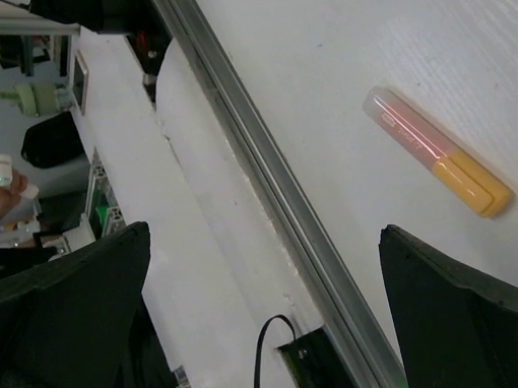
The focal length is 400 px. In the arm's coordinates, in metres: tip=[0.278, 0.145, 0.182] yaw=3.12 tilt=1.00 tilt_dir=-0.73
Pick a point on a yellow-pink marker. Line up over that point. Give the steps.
Yellow-pink marker: pixel (471, 183)
Going straight down, the gripper lands at: (465, 165)
Gap right in the image ~ 0.006 m
Gap up in the image ~ -0.009 m
Image right, in the arm's axes = (cos(yaw), sin(yaw)) = (cos(3.12), sin(3.12)) = (-1.000, 0.022)
Image up, in the arm's axes = (-sin(yaw), cos(yaw)) = (-0.022, -1.000)
Move = gap right * image right + gap up * image up = 0.006 * (-1.000, 0.022) + (-0.009) * (-0.022, -1.000) = (-0.006, 0.009) m
New position = tip + move = (0.278, 0.145) + (-0.006, 0.009) = (0.272, 0.154) m
Distance to move = sqrt((-0.006)**2 + 0.009**2) = 0.011 m
Lined up already (within 0.02 m)? 0.011 < 0.02, so yes
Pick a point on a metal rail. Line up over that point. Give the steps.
Metal rail: pixel (359, 340)
Going straight down, the gripper lands at: (465, 165)
Gap right in the image ~ -0.088 m
Gap up in the image ~ -0.194 m
Image right, in the arm's axes = (cos(yaw), sin(yaw)) = (cos(3.12), sin(3.12)) = (-1.000, 0.022)
Image up, in the arm's axes = (-sin(yaw), cos(yaw)) = (-0.022, -1.000)
Move = gap right * image right + gap up * image up = -0.088 * (-1.000, 0.022) + (-0.194) * (-0.022, -1.000) = (0.092, 0.192) m
New position = tip + move = (0.278, 0.145) + (0.092, 0.192) = (0.370, 0.337) m
Distance to move = sqrt(0.092**2 + 0.192**2) = 0.213 m
Lined up already (within 0.02 m)? 0.213 >= 0.02, so no
